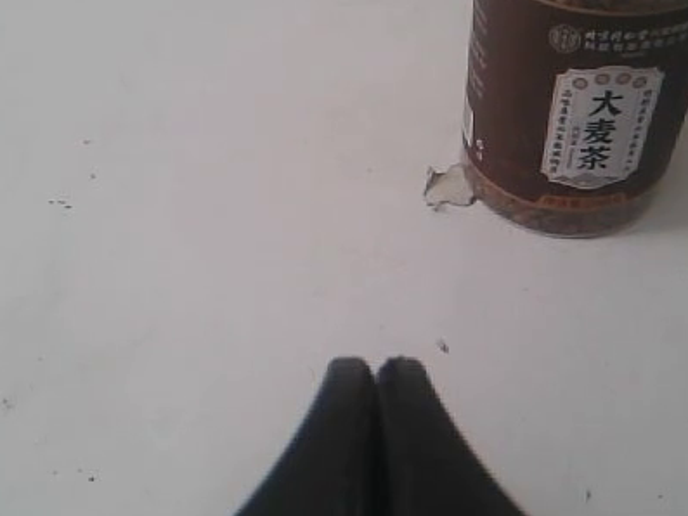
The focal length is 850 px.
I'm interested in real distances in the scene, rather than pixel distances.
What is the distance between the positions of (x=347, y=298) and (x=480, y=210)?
0.205ft

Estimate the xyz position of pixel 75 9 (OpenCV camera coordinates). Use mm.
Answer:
(-126, -117, 398)

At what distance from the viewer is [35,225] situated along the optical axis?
30.9 cm

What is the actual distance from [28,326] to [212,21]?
175 mm

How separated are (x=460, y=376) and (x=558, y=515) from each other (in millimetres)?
49

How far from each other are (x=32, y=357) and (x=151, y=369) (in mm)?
38

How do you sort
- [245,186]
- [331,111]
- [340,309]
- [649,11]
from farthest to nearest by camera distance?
[331,111]
[245,186]
[340,309]
[649,11]

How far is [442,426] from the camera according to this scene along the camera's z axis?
0.314ft

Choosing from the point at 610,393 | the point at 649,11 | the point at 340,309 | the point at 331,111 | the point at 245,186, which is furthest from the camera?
the point at 331,111

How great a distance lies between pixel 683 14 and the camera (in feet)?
0.737

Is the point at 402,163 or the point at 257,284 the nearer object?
the point at 257,284

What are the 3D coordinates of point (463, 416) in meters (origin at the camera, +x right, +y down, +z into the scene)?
(0.035, 0.046, 0.254)

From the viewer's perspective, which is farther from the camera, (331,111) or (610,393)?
(331,111)

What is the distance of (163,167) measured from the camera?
1.073 feet

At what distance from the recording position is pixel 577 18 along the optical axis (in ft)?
0.739

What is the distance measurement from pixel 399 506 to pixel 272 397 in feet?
0.592

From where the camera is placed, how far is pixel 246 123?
0.342 m

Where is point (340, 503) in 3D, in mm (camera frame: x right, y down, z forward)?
(0, 23, 82)

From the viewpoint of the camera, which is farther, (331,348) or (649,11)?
(331,348)

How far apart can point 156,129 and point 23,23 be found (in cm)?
10.4

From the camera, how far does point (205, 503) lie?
0.240 meters

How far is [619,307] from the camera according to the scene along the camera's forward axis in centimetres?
27.9

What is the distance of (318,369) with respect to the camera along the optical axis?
0.874ft
